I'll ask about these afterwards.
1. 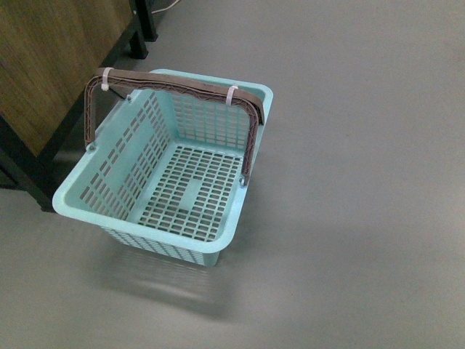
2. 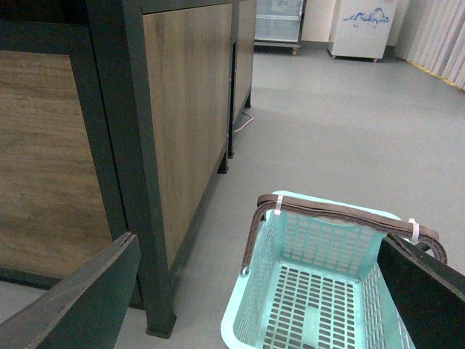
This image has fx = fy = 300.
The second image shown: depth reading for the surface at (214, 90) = 81.4 centimeters
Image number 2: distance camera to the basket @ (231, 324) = 40.2 centimeters
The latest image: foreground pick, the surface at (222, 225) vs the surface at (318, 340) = the surface at (318, 340)
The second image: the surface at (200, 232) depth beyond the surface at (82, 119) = 48.1 centimeters
